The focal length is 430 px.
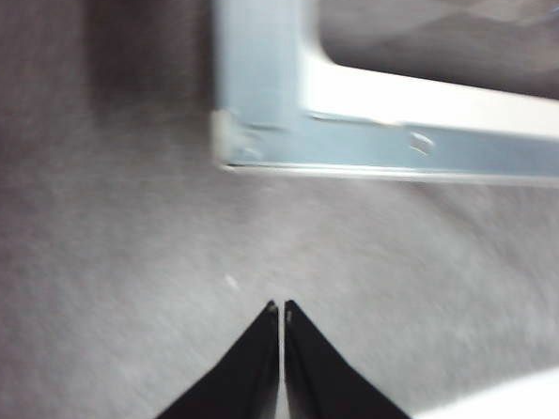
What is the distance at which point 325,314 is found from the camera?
21.5cm

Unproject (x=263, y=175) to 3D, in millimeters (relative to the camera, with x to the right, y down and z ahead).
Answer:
(-7, -16, 193)

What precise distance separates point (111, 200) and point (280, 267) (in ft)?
0.264

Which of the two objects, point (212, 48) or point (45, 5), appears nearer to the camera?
point (45, 5)

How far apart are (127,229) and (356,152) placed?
0.095 metres

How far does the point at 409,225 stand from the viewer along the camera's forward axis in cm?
23.4

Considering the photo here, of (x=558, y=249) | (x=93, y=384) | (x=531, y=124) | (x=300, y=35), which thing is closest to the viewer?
(x=300, y=35)

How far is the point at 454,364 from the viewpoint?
0.261 m

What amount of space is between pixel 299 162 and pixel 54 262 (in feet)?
0.321

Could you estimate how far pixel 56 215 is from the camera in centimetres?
15.9

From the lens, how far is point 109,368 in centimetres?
17.2

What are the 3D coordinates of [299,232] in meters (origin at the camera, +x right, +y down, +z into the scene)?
(0.009, 0.011, 0.204)

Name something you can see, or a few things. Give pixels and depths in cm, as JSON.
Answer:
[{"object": "door", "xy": [256, 88], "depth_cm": 14.3}]

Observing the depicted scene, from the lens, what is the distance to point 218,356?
0.192 m

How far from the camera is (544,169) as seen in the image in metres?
0.209

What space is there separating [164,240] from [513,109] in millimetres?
170

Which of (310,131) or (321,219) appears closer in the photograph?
(310,131)

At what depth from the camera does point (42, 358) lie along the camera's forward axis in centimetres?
16.1
